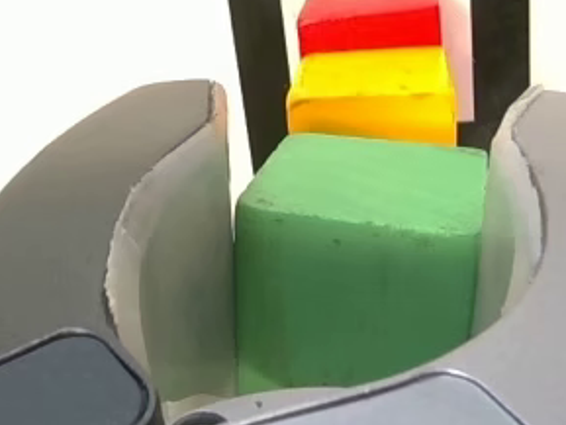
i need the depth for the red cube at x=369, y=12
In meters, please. Approx. 0.217 m
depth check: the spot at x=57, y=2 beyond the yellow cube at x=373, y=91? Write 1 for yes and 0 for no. 1
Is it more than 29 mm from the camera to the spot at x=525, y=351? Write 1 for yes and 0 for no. 1
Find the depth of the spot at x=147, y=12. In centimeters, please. Approx. 26.1 cm
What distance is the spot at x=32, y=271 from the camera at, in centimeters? Approx. 8.0 cm
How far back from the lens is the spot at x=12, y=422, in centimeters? Approx. 6.6 cm
